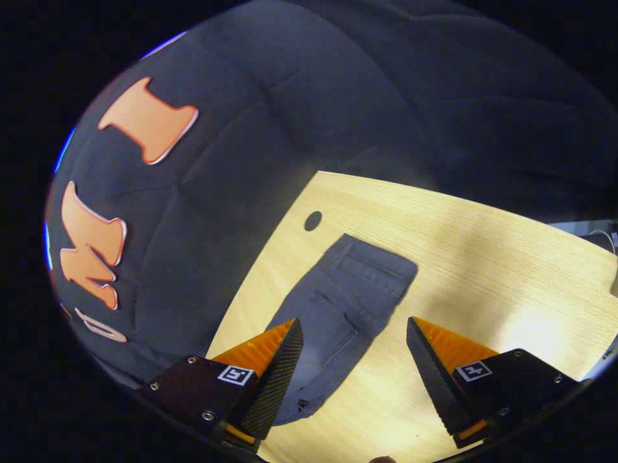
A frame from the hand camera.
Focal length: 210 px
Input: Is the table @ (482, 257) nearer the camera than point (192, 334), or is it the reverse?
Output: The table @ (482, 257)
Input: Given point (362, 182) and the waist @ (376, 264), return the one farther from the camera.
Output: Point (362, 182)
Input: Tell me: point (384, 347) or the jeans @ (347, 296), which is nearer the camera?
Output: Point (384, 347)
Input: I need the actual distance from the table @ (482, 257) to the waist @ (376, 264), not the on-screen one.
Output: 145 mm
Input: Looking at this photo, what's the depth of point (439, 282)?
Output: 199 mm
